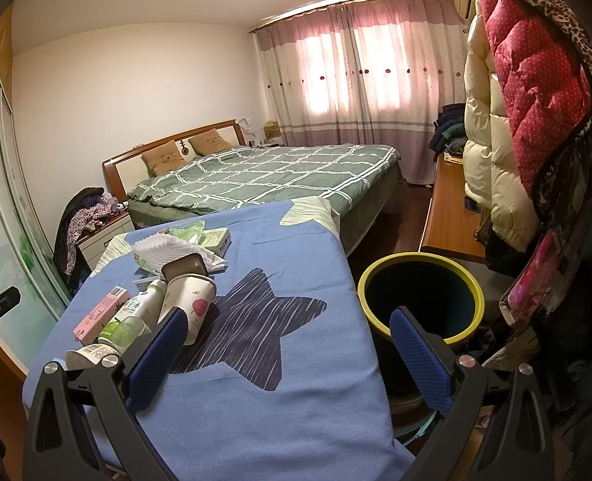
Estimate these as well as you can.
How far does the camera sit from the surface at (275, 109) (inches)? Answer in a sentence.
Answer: Relative to the camera, the surface at (275, 109) sits at a depth of 132 inches.
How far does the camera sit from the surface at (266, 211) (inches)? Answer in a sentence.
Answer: Relative to the camera, the surface at (266, 211) sits at a depth of 23 inches.
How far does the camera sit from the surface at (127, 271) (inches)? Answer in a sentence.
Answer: Relative to the camera, the surface at (127, 271) sits at a depth of 18 inches.
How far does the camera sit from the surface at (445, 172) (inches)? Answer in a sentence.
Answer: Relative to the camera, the surface at (445, 172) sits at a depth of 52 inches.
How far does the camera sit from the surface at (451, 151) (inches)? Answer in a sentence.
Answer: Relative to the camera, the surface at (451, 151) sits at a depth of 67 inches.
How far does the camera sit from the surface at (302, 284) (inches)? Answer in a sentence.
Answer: Relative to the camera, the surface at (302, 284) sits at a depth of 14 inches.
